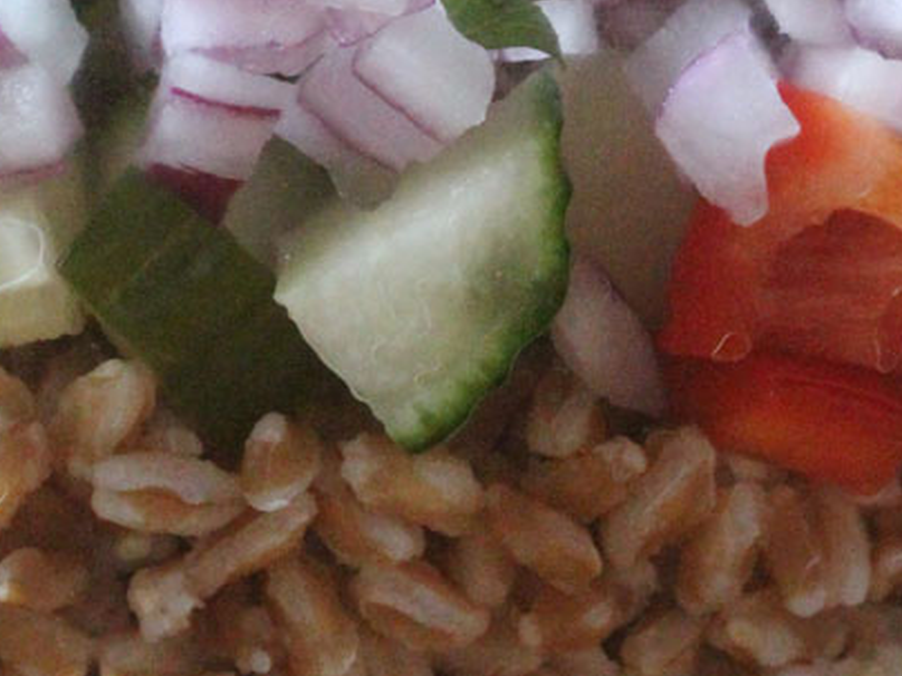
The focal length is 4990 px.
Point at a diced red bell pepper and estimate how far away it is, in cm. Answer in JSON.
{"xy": [833, 248], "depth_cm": 31.4}
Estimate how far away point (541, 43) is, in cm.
31.1
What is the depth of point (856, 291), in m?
0.314
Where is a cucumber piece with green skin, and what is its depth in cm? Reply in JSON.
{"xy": [440, 271], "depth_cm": 30.8}
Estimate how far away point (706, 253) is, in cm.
31.4
